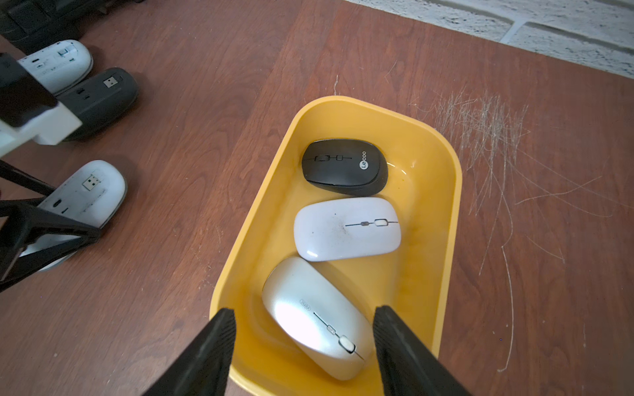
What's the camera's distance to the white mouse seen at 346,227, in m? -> Approximately 0.22 meters.
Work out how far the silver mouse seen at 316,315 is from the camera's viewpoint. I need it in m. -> Approximately 0.20 meters.
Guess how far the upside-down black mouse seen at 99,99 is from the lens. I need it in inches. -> Approximately 10 inches.
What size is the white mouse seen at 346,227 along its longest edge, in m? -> Approximately 0.11 meters.
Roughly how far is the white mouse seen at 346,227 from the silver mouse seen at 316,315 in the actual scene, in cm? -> Approximately 8 centimeters.
